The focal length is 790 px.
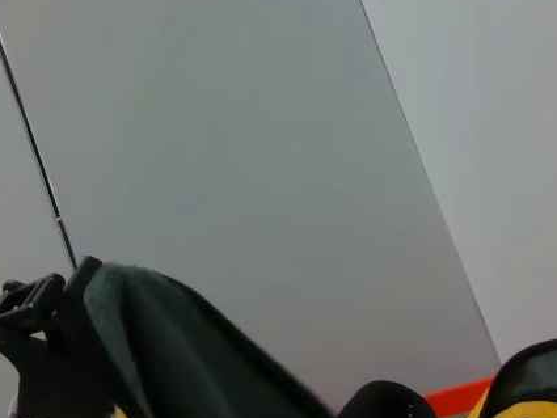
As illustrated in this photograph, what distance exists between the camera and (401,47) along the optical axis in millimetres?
860

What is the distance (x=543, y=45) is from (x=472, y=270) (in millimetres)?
270

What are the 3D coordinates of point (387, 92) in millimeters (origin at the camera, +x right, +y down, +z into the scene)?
(122, -131, 888)

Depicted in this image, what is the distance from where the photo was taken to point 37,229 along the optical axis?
2.559 feet

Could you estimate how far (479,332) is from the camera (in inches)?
33.98

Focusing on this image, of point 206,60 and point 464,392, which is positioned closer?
point 464,392

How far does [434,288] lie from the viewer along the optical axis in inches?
33.83

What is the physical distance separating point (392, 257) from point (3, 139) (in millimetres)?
419

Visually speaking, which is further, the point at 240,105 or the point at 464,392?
the point at 240,105

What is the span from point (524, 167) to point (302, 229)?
0.232m

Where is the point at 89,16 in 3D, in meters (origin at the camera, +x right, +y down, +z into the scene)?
(-0.198, -0.203, 0.827)

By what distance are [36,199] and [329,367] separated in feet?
1.113

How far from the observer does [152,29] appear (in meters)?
0.839

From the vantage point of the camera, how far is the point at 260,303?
81.3 centimetres

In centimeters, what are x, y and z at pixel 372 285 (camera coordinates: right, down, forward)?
(10.0, 8.0, 84.4)

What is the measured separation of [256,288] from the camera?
2.674 ft

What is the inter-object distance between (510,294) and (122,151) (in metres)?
0.421

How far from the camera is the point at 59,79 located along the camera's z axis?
810mm

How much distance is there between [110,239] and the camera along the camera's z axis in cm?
79.3

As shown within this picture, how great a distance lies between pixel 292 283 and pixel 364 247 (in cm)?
8.9
